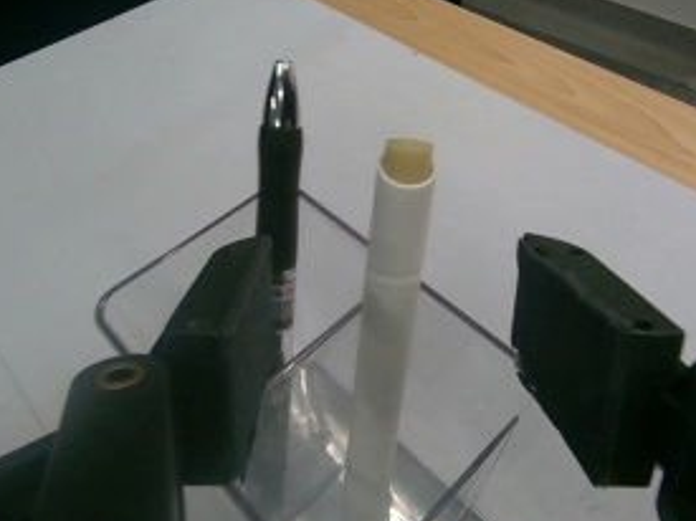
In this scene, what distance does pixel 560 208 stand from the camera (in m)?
0.279

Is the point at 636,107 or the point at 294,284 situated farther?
the point at 636,107

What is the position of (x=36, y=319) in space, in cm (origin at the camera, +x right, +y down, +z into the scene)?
(-14.1, 2.7, 24.6)

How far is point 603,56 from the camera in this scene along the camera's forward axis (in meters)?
1.537

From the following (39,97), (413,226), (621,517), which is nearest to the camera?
(413,226)

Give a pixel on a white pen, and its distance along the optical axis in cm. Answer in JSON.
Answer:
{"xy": [385, 324], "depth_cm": 12.4}

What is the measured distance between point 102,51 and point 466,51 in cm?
26.2

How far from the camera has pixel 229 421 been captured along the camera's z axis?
74mm

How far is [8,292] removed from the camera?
257 millimetres

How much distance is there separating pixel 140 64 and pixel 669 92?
1474 millimetres

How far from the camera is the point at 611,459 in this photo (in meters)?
0.076

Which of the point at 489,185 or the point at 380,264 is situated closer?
the point at 380,264

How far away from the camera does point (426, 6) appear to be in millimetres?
450

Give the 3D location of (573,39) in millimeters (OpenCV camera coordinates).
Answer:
(662, -651, 1597)

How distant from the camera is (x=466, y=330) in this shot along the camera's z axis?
0.416ft

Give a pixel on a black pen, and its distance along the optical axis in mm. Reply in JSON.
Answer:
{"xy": [279, 216], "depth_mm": 144}

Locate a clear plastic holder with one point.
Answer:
(444, 421)

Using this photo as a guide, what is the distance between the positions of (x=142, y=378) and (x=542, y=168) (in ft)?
0.893

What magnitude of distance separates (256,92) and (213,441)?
30.6 cm

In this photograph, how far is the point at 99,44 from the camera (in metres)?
0.386
